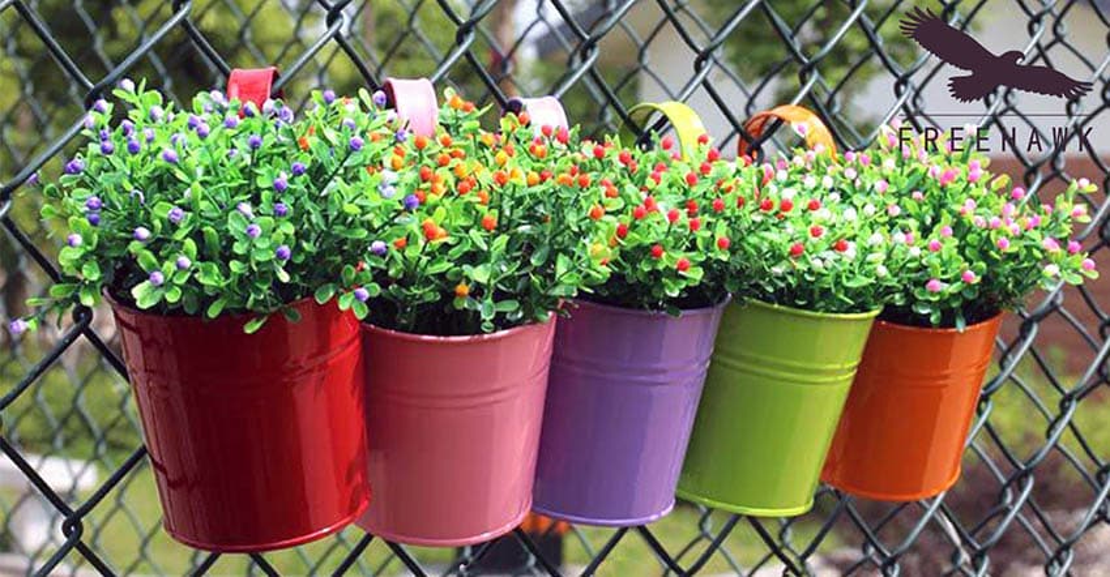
How broad is the red metal bucket planter at (251,424)?
Options: 75 millimeters | 109 millimeters
109 millimeters
Measured side to side, is the pink metal bucket planter at (452,431) larger than 200 millimeters?
Options: No | Yes
No
I'd like the distance from the camera to the bright green pot at (772,407).
Options: 1879 millimeters | 959 millimeters
959 millimeters
